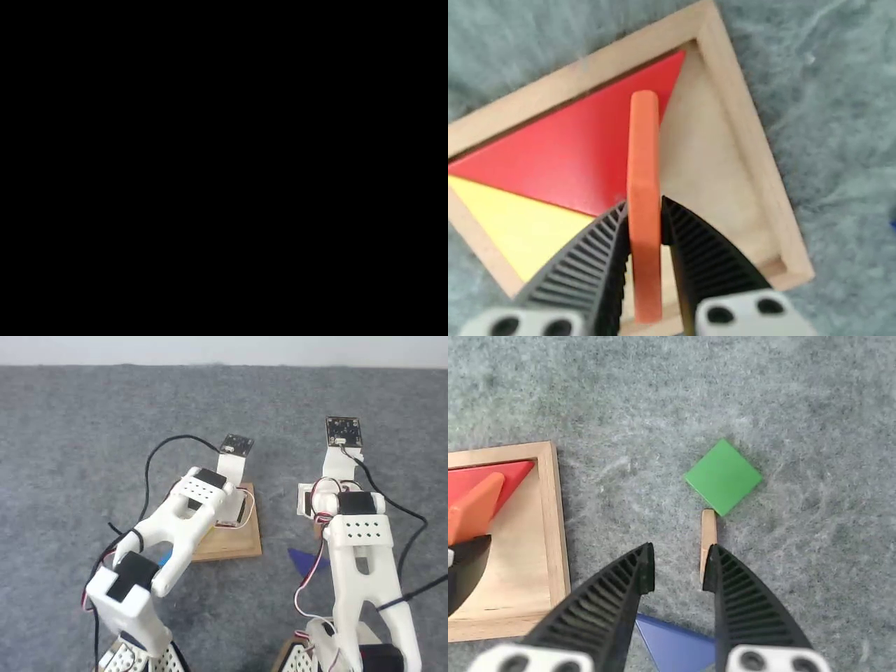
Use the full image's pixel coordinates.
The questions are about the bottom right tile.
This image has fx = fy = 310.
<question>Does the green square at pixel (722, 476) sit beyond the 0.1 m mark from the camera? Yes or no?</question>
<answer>Yes</answer>
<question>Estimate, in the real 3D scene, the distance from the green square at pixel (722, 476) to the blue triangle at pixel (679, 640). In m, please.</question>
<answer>Approximately 0.105 m</answer>
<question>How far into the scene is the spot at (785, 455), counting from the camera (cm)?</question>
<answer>Approximately 20.4 cm</answer>
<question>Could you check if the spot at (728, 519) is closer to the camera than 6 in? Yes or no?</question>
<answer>No</answer>
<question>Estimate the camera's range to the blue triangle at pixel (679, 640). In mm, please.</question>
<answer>Approximately 195 mm</answer>
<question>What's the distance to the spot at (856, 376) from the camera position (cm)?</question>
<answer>Approximately 20.4 cm</answer>
